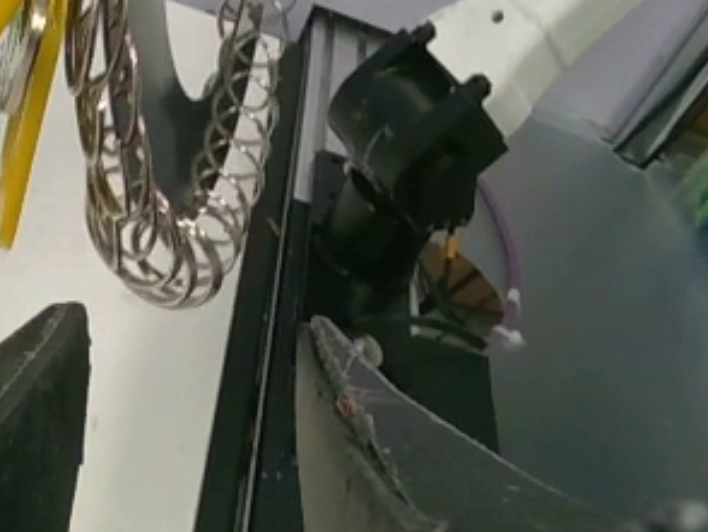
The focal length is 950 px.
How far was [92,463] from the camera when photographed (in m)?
0.433

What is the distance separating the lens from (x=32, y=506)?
10.8 cm

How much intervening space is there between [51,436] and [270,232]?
48.4 cm

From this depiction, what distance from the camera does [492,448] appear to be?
21.40 inches

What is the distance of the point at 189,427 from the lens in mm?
471

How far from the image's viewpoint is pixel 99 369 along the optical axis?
470 mm

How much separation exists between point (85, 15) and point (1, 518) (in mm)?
70

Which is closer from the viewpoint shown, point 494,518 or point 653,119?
point 494,518

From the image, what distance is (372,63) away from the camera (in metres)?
0.508

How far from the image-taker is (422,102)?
49.3cm

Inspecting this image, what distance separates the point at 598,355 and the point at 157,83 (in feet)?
1.755

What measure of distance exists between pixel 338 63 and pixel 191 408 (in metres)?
0.391

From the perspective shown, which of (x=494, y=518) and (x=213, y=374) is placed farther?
(x=213, y=374)

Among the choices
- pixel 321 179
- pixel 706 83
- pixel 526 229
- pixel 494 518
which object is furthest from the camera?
pixel 706 83

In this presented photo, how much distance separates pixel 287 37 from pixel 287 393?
1.307 feet

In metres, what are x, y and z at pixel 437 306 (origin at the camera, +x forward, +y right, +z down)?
(0.605, 0.050, 0.025)

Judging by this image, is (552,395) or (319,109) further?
(319,109)

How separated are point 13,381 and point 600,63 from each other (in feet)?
2.593

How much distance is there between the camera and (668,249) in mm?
773

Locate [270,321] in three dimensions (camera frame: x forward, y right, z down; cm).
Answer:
(54.5, -4.8, 3.2)

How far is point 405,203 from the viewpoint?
0.520m

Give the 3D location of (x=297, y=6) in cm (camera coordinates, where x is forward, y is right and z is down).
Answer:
(81.2, -4.9, -22.5)

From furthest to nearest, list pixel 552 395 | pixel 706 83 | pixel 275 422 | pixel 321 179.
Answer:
pixel 706 83 > pixel 321 179 > pixel 552 395 > pixel 275 422
